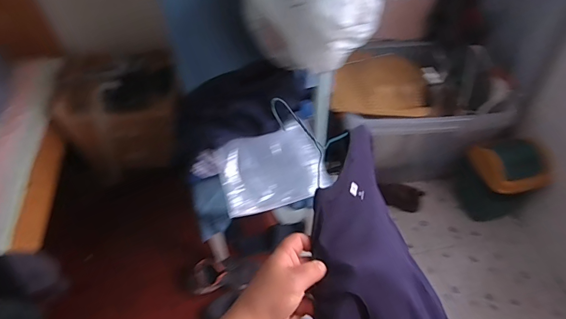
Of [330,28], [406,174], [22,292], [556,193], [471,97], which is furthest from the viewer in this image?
[406,174]

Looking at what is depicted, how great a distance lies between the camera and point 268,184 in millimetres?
1255

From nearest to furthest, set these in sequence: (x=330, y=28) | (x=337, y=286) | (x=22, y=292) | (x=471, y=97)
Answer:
(x=337, y=286) → (x=330, y=28) → (x=22, y=292) → (x=471, y=97)

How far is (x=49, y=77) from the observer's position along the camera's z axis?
166.3cm

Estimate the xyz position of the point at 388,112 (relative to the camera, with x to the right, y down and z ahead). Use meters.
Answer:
(0.424, -0.190, 1.488)

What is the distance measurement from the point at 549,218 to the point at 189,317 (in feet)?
5.23

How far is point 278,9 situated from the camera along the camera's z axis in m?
1.04

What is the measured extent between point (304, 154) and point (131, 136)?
2.962 ft

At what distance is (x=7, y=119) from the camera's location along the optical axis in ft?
5.09

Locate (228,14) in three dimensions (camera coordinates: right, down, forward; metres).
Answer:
(-0.176, -0.471, 1.208)

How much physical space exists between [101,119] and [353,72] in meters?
1.14

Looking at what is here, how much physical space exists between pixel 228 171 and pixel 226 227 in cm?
21.4

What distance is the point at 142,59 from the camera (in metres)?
1.59

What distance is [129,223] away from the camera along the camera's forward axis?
171.0 centimetres

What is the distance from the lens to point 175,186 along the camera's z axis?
183.8 centimetres

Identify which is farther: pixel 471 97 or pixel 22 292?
pixel 471 97

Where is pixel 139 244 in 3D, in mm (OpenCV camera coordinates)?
(-653, 385, 1699)

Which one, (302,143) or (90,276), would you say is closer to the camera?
(302,143)

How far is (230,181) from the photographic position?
3.963ft

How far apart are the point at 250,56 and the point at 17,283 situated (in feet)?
3.40

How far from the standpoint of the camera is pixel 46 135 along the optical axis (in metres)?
1.54

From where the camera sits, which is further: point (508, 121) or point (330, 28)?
point (508, 121)

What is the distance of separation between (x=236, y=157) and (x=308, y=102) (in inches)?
13.84
